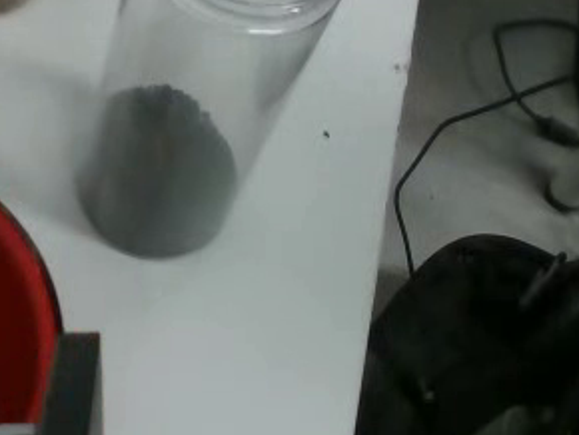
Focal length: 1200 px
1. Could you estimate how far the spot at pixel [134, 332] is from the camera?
Its depth is about 46.3 centimetres.
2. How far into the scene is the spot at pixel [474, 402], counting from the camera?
About 89.5 centimetres.
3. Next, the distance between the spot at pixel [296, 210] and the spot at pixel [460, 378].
Approximately 44.5 centimetres.
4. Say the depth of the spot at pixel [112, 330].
It's about 46.1 centimetres away.
